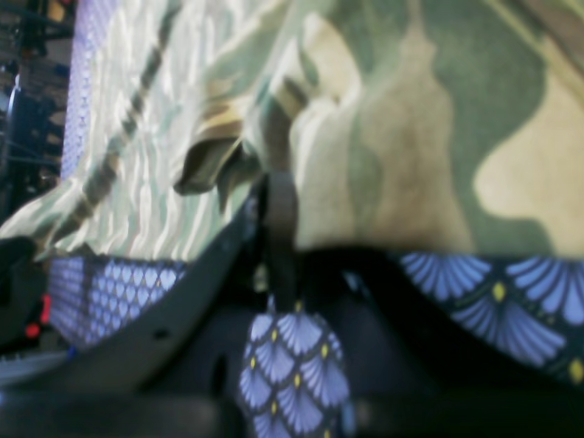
Query: The spot at pixel 525,322 is how far from the camera (cm)?
Result: Maybe 10.8 cm.
Query: Is the spot at pixel 479,293 farther from the camera than the spot at pixel 333,380, or is it the other way around?
Result: The spot at pixel 333,380, by depth.
Query: What depth does the camera see the spot at pixel 545,325 at (cm)?
Result: It's about 10.4 cm away.
Query: The spot at pixel 304,336: more than 10 cm from the lens or not? Write 1 for yes and 0 for no.
Result: 1
Query: The spot at pixel 289,361 and the spot at pixel 51,309: distance (cm)?
Result: approx 68.5 cm
